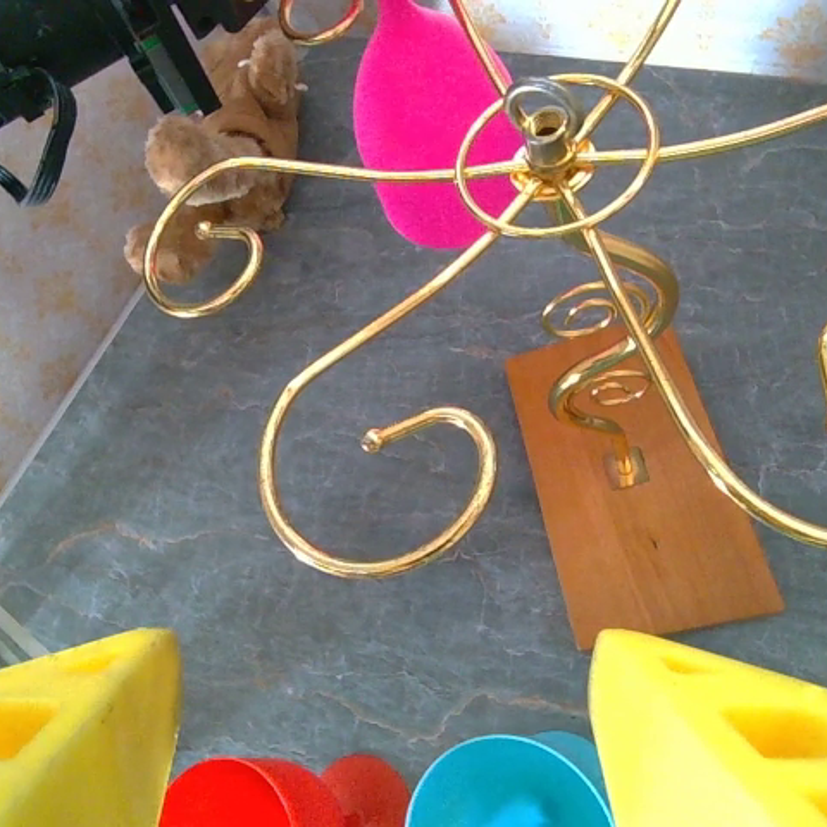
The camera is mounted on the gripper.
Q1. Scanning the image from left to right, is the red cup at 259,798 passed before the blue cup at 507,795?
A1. yes

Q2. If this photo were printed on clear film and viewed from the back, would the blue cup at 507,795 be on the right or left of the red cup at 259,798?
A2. left

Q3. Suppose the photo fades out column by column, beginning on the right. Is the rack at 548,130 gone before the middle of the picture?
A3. yes

